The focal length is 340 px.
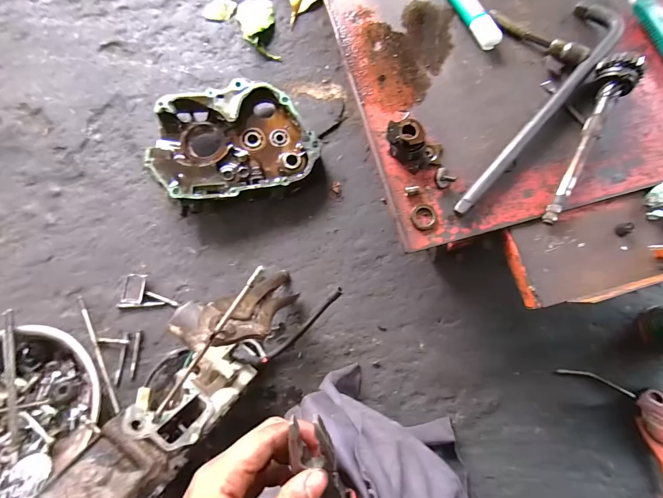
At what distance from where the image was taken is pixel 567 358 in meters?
0.470

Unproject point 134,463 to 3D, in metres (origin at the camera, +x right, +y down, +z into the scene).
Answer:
(-0.163, 0.178, 0.299)

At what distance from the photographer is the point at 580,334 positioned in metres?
0.472

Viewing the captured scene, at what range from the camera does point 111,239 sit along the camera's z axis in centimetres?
54.5

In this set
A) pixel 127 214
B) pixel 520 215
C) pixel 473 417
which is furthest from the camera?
pixel 127 214

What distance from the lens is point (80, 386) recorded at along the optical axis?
49.4 centimetres

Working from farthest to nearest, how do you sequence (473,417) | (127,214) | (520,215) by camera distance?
(127,214) > (473,417) > (520,215)

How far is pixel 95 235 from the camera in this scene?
1.795 ft

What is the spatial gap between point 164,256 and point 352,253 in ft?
0.947

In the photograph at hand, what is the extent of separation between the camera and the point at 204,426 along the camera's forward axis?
1.161 feet

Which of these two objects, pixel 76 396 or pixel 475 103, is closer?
pixel 475 103

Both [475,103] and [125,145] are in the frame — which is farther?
[125,145]

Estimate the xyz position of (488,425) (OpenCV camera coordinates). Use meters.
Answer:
(0.215, 0.238, 0.461)

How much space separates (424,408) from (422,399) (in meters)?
0.012

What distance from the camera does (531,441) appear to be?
45.4 cm

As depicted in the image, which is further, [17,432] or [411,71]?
[17,432]

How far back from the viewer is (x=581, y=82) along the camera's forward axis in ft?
1.161

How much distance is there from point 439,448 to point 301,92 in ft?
1.897

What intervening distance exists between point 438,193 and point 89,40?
0.686 meters

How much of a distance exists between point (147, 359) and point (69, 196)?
298mm

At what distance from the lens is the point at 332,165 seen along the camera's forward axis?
548 millimetres

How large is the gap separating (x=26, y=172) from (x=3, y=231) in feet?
0.325

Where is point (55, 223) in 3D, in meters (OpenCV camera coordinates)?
(-0.436, -0.042, 0.552)
